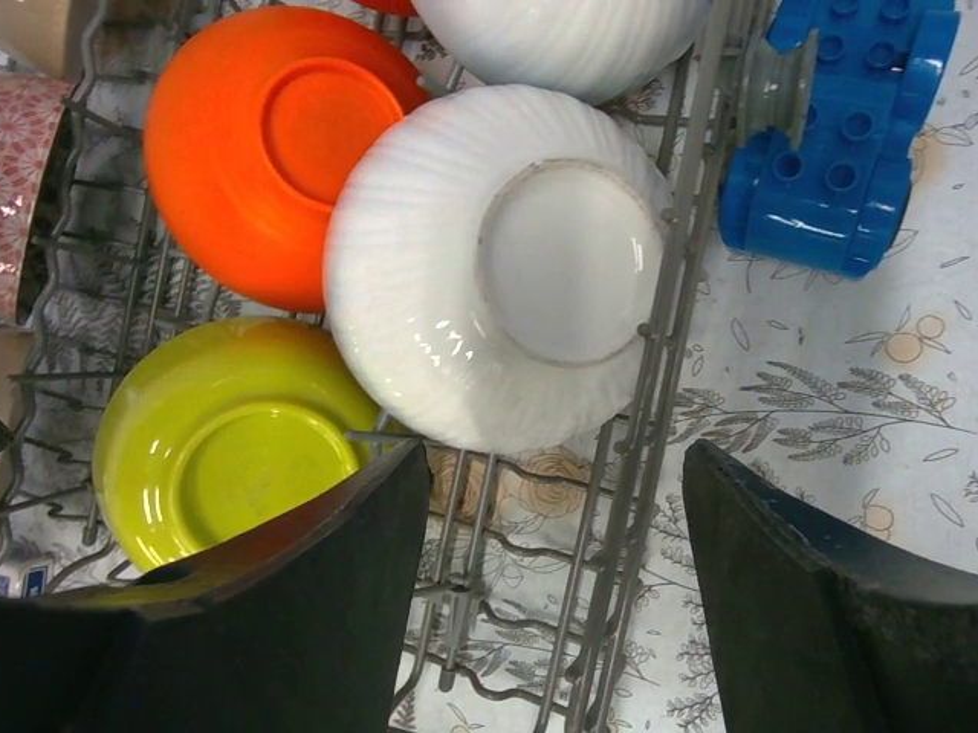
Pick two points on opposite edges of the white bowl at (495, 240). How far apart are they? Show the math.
Actual size ≈ 10.4 cm
Edges: (453, 444), (528, 87)
Size in the image = sqrt((528 - 453)^2 + (444 - 87)^2) = 365 px
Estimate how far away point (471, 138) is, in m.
0.173
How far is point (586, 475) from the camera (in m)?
0.263
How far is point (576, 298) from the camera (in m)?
0.171
